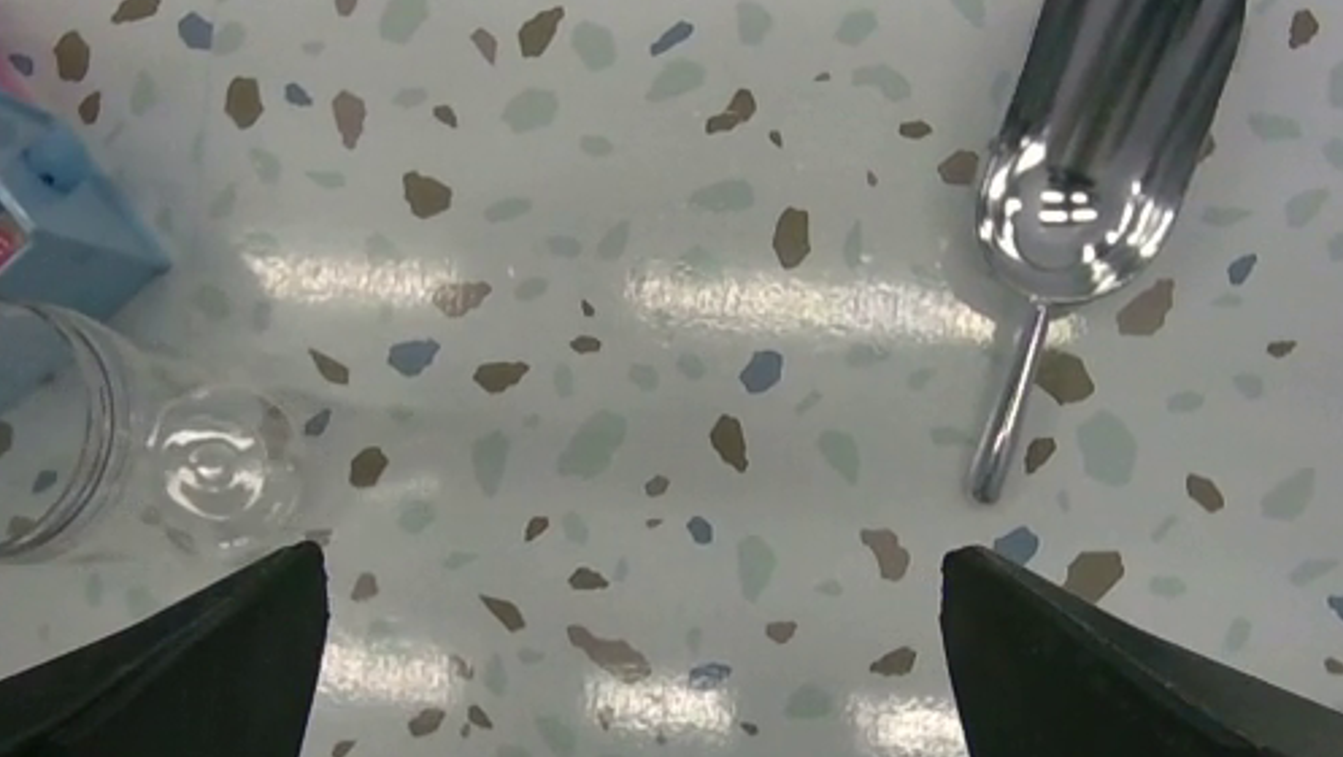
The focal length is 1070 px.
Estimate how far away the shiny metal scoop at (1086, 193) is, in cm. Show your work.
True size ~ 5.8 cm
Edges: (986, 157), (1172, 224)
Apparent size = sqrt((1172 - 986)**2 + (224 - 157)**2) = 198 px
Distance = focal length * true size / apparent size = 1070 * 5.8 / 198 = 31.3 cm
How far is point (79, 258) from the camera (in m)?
0.339
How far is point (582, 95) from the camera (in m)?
0.366
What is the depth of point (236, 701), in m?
0.117
